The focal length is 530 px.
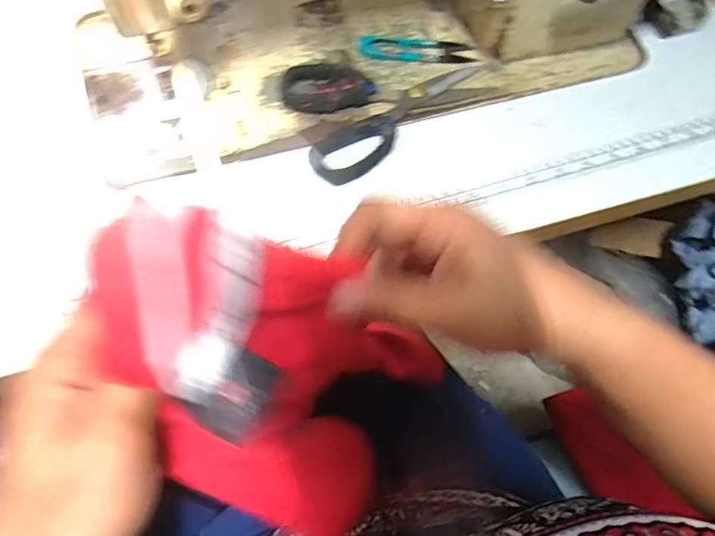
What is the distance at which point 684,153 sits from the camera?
670mm

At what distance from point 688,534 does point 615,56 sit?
0.388 metres

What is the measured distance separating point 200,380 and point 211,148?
0.243m

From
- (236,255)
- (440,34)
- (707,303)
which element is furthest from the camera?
(707,303)

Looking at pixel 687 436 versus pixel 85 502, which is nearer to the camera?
pixel 85 502

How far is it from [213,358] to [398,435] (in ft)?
2.803

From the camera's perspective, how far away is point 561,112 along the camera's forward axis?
0.573 meters

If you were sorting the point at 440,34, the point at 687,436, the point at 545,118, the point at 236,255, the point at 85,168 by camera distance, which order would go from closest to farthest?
the point at 236,255 < the point at 687,436 < the point at 85,168 < the point at 440,34 < the point at 545,118

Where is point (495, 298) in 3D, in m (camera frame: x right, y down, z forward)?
(0.062, 0.014, 0.238)

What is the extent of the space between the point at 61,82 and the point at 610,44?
474 mm

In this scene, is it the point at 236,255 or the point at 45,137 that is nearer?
the point at 236,255

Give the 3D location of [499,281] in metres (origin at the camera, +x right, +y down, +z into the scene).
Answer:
(0.063, 0.006, 0.235)

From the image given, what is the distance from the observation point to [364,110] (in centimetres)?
43.0

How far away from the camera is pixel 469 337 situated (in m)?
0.248

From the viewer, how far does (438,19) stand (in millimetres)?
473

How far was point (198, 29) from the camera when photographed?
0.448 meters

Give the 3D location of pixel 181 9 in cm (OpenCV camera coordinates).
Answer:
(-10.1, -14.8, 30.1)

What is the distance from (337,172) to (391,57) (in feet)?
0.436

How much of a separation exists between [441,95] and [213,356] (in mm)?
318

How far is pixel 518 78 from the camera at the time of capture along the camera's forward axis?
45.3 cm

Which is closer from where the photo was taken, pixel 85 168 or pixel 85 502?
pixel 85 502

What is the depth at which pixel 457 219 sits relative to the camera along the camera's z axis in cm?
23.5

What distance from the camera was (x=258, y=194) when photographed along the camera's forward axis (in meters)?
0.399
